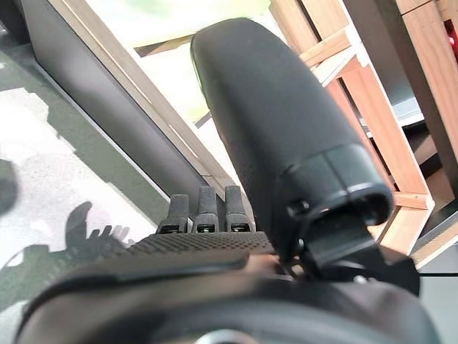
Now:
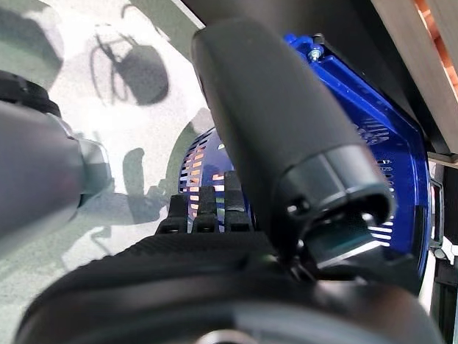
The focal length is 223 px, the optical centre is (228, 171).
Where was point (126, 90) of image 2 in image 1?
[43, 226]
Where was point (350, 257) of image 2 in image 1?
moved
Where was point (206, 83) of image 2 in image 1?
on the gripper
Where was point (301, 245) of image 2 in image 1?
on the gripper
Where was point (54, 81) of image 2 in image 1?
out of view
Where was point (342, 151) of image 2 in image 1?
moved
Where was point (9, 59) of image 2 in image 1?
out of view
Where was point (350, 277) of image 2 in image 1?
on the gripper
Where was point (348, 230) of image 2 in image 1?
on the gripper
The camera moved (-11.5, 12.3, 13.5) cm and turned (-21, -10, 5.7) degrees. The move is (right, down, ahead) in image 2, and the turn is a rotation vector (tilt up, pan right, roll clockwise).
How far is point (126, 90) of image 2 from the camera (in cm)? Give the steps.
Same point in image 1: (43, 226)
Lens distortion: small
With the camera's turn undone = (43, 226) rotated by (21, 10, -5.7) degrees = (107, 155)
Parallax in y = 155 - 90 = 65 px
Pixels from centre = 155 - 171 = -16 px
Depth = (focal length * move down - pixels from centre * move ahead) / parallax = (223 * 12.3 - (-16) * 13.5) / 65 = (2742.9 - (-216)) / 65 = 2958.9 / 65 = 45.5 cm
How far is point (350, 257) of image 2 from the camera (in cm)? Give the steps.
Same point in image 1: it moved, so can't triangulate
Depth: about 5.5 cm
